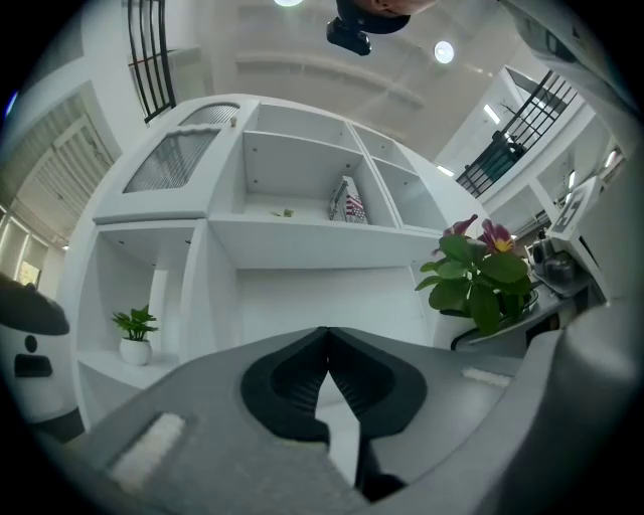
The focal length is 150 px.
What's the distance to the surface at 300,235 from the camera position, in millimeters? 293
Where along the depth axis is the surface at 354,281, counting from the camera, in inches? 21.8
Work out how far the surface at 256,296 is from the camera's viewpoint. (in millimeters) 449
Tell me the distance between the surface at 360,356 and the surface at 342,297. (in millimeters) 459
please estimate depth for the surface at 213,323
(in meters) 0.218
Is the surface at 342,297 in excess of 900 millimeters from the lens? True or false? False
